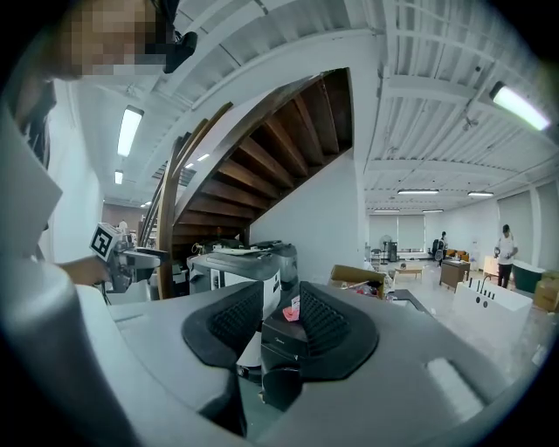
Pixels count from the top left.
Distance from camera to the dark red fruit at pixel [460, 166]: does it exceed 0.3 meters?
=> I can't see the dark red fruit here.
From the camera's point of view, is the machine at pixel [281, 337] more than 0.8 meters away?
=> No.
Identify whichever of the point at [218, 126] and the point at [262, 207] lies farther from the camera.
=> Between the point at [262, 207] and the point at [218, 126], the one that lies farther from the camera is the point at [262, 207].
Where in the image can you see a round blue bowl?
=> I'd need a view that shows the round blue bowl, and this one doesn't.
